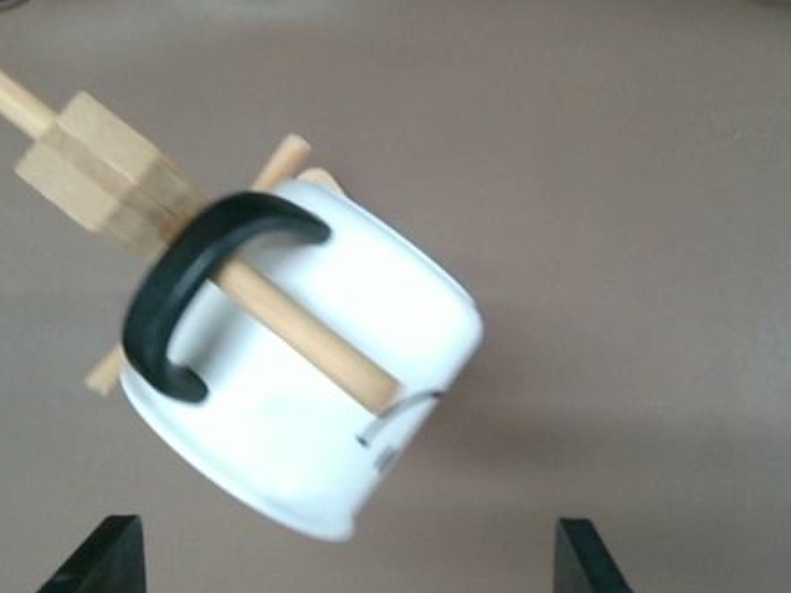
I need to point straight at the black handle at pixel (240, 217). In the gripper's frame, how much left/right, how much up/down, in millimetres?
The gripper should go 29 millimetres to the left and 80 millimetres up.
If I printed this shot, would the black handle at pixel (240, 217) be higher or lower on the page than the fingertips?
In the shot, the black handle at pixel (240, 217) appears higher than the fingertips.
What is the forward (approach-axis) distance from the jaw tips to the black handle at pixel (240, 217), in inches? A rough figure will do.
1 inch forward.
